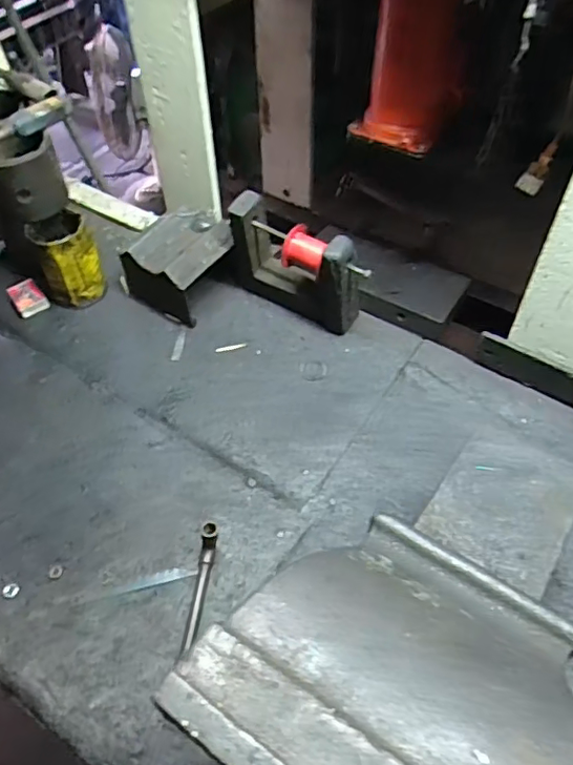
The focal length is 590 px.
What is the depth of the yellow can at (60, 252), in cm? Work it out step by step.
Endpoints: (53, 217), (86, 306)
Real size: about 12.8 cm
Size in pixels = sqrt((86 - 53)^2 + (306 - 217)^2) = 95 px
Depth = focal length * real size / size in pixels = 590 * 12.8 / 95 = 79.5 cm
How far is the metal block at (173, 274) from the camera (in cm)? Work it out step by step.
Endpoints: (203, 212), (156, 310)
Real size: about 14.7 cm
Size in pixels = sqrt((203 - 156)^2 + (310 - 212)^2) = 109 px
Depth = focal length * real size / size in pixels = 590 * 14.7 / 109 = 79.6 cm
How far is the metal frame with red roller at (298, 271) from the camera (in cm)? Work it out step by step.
Endpoints: (229, 206), (365, 275)
Real size: about 19.3 cm
Size in pixels = sqrt((365 - 229)^2 + (275 - 206)^2) = 153 px
Depth = focal length * real size / size in pixels = 590 * 19.3 / 153 = 74.4 cm
